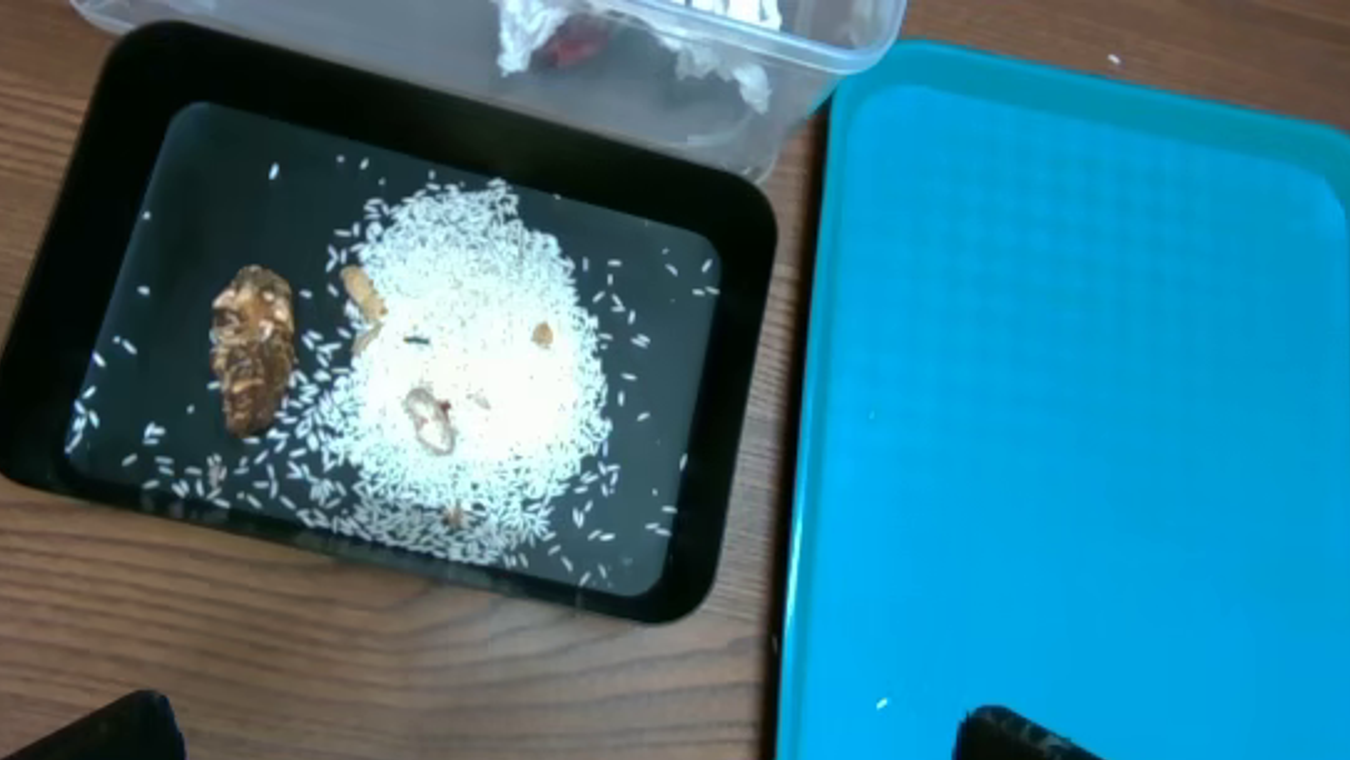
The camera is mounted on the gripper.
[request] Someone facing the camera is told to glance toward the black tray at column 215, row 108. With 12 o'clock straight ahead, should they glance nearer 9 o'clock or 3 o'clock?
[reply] 3 o'clock.
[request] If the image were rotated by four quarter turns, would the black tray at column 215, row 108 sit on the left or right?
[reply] Left.
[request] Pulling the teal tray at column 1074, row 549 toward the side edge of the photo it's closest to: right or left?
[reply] Right.
